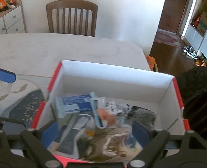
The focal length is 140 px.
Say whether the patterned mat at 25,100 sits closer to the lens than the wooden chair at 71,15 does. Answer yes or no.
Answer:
yes
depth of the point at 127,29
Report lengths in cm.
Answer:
That's 123.8 cm.
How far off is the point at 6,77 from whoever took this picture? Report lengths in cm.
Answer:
Maybe 18.5 cm.
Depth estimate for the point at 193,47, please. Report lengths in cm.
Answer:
The camera is 223.0 cm from the point at 193,47.
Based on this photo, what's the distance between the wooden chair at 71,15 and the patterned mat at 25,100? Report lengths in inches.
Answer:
Close to 40.4 in.
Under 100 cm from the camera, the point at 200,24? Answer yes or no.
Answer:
no
